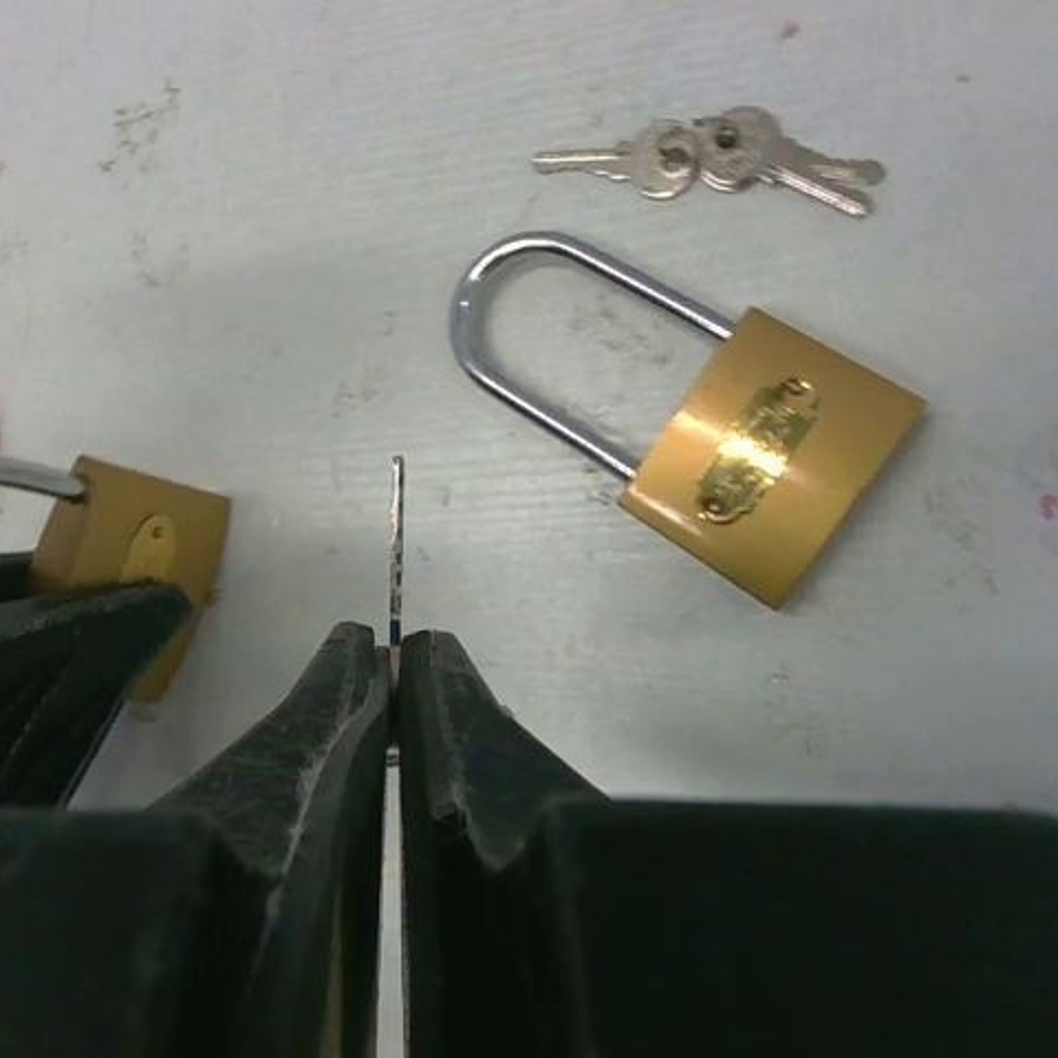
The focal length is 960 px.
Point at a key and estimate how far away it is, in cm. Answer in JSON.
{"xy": [649, 159], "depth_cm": 24.8}
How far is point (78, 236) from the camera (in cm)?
32.6
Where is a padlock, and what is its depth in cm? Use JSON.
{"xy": [792, 424], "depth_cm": 21.6}
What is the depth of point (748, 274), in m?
0.237
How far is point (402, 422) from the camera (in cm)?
27.2
